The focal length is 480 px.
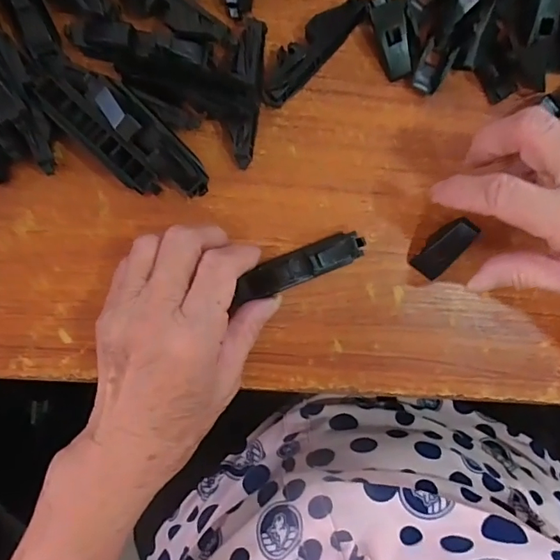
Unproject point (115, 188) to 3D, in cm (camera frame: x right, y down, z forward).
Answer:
(-9.5, -5.3, 27.4)

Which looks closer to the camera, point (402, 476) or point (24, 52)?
point (24, 52)

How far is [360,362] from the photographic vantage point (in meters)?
0.291

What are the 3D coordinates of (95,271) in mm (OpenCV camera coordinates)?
(-106, -5, 275)

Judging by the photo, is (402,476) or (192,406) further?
(402,476)

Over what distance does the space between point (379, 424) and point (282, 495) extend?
105 millimetres

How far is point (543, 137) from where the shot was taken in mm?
221

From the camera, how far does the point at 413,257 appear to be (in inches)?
11.42

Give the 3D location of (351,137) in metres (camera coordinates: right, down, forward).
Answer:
(0.043, -0.086, 0.286)

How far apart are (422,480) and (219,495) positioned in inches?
5.69

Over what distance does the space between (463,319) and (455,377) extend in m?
0.036

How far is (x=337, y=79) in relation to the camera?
0.931 ft

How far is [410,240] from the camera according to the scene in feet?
0.959

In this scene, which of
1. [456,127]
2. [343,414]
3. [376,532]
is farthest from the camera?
[343,414]

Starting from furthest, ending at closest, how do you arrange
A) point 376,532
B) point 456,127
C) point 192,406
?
1. point 456,127
2. point 376,532
3. point 192,406

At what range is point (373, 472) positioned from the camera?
307mm

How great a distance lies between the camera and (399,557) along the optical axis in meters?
0.243

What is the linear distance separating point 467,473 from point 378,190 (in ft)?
0.648

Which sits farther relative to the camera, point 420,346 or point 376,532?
point 420,346

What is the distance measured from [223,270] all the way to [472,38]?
198mm

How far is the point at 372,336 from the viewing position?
292 mm

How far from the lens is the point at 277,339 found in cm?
28.7
